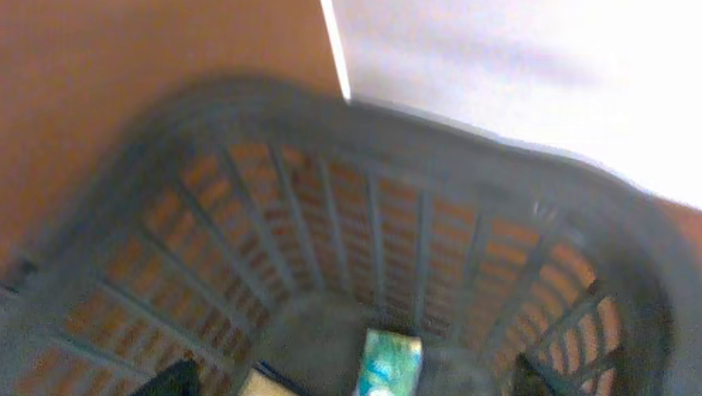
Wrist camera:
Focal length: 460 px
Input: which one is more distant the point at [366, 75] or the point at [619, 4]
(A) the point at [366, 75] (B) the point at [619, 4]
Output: A
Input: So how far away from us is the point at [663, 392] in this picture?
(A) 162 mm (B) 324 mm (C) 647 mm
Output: A
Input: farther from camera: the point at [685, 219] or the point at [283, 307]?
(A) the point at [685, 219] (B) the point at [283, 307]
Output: A
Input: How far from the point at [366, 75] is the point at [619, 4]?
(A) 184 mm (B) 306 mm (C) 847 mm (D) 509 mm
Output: B
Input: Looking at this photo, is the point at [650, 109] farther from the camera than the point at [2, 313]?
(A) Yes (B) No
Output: A
